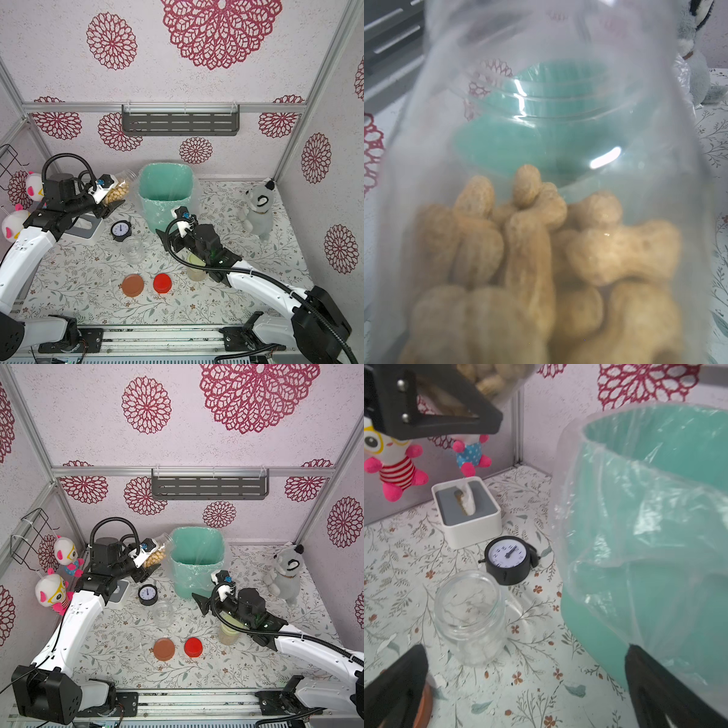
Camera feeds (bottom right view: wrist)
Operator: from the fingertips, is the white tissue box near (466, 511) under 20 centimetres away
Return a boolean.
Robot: False
